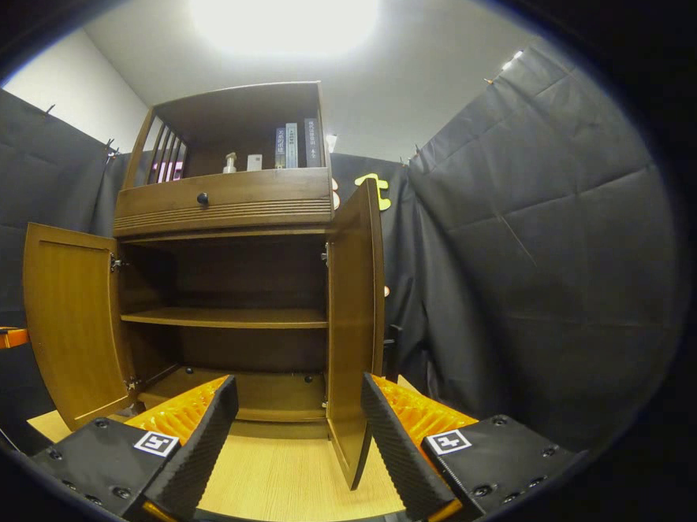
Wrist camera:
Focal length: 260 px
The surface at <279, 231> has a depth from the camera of 467 millimetres.
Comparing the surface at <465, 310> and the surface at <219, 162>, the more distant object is the surface at <465, 310>.
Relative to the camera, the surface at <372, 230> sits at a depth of 243 millimetres.
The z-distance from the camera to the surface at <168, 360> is 557 millimetres.
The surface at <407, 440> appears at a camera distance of 72 millimetres.
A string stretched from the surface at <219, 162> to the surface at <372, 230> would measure 782 millimetres.
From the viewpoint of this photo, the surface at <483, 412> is 663 millimetres away.
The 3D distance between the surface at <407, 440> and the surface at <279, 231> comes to 448 millimetres.
